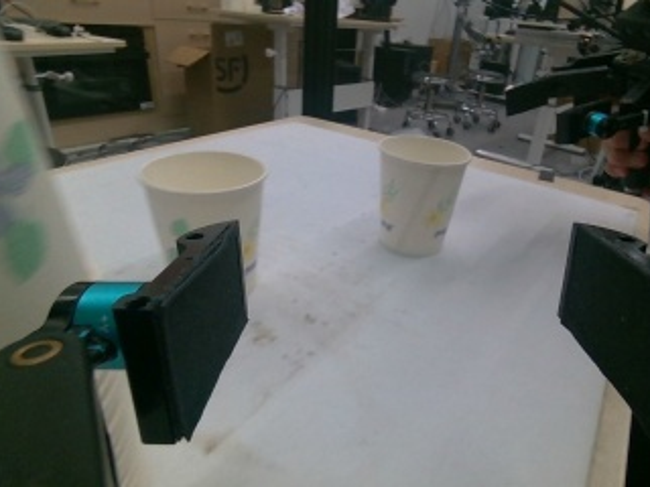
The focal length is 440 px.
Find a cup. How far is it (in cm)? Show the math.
Pixel: (419, 222)
Endpoints: (425, 136), (425, 254)
Apparent span = 254 − 136 = 118 px
Real span ≈ 9.8 cm
Distance from the camera = focal length × real span / apparent span = 440 × 9.8 / 118 = 36.5 cm
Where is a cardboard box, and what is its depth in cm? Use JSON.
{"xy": [230, 67], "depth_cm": 237.8}
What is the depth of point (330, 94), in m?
1.46
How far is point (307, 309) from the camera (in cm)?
27.8
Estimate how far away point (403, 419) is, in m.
0.21
